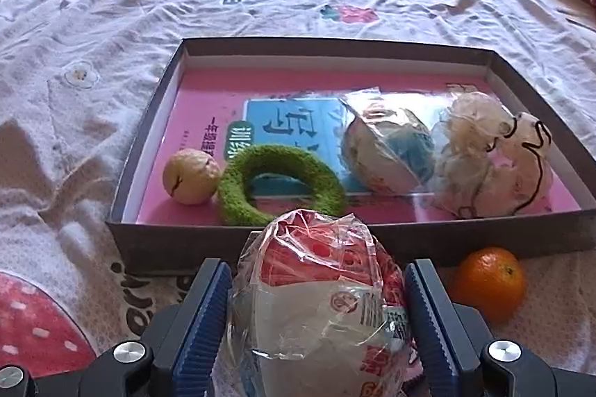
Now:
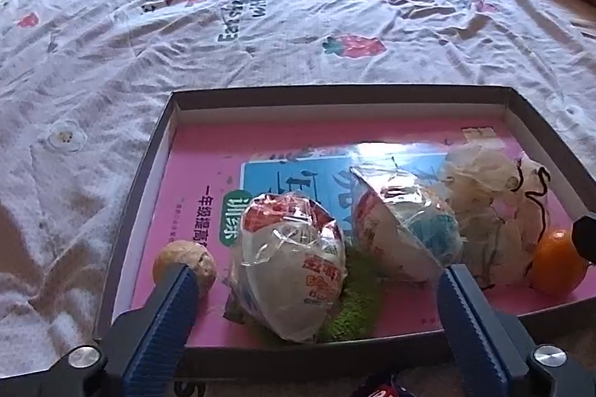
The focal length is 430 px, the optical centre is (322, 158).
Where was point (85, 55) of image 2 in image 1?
[96, 11]
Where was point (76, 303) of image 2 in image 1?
[86, 211]
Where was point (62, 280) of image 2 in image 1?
[72, 192]
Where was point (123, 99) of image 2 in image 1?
[134, 48]
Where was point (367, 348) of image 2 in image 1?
hidden
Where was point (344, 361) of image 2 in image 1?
hidden
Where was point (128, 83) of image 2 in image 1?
[139, 34]
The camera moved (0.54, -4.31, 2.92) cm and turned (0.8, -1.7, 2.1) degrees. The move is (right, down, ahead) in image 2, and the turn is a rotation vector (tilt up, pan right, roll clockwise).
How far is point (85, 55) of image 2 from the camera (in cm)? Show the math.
Match in image 1: (96, 11)
Lens distortion: too large to triangulate
Depth by eye ≈ 41.6 cm
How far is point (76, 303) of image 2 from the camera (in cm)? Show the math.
Match in image 1: (86, 211)
Lens distortion: too large to triangulate
Depth by eye ≈ 21.0 cm
